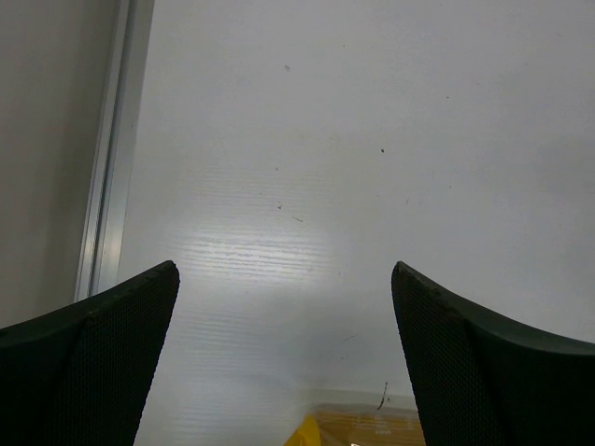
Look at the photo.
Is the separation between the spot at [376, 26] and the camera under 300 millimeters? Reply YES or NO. NO.
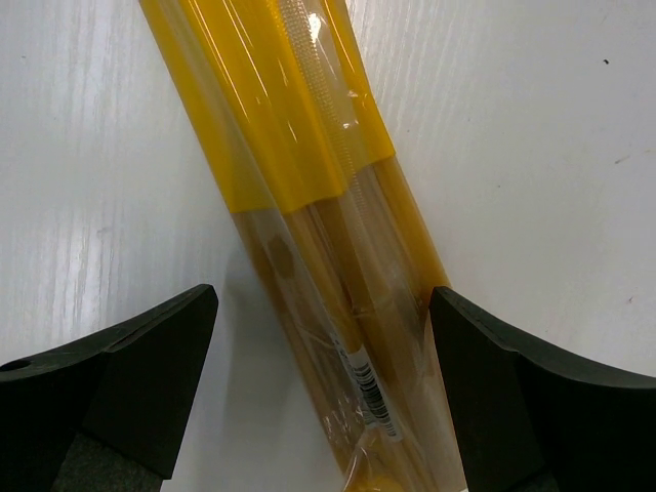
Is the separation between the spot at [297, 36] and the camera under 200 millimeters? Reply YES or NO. YES.
